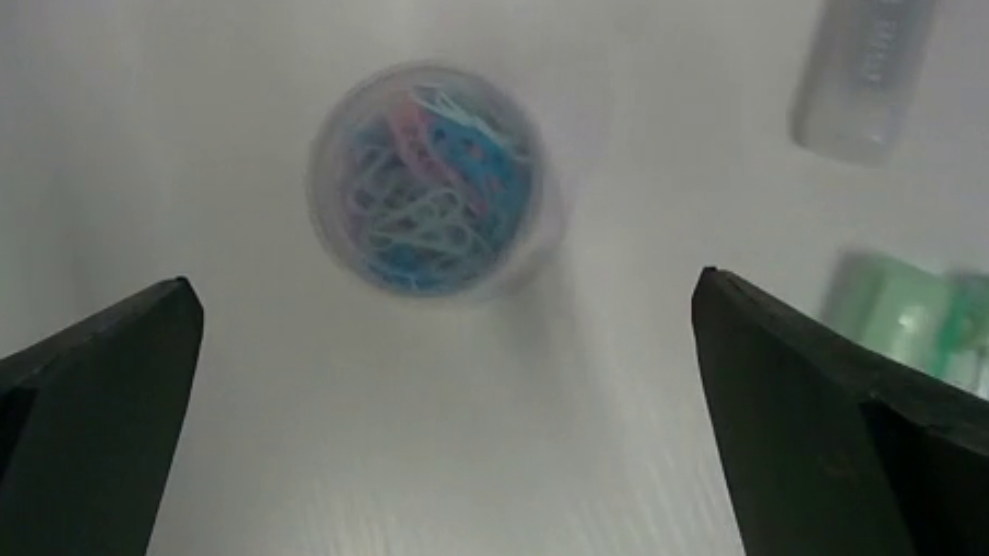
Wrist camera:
**Question:** In the approach direction, what's the distance between the fingertips and the orange-tipped stick at <882, 22>?
A. 11.1 centimeters B. 17.4 centimeters
**Answer:** A

**Question:** how far is the orange-tipped stick at <882, 22> off the gripper centerline, left or right?
A. 12.2 centimeters right B. 12.2 centimeters left
**Answer:** A

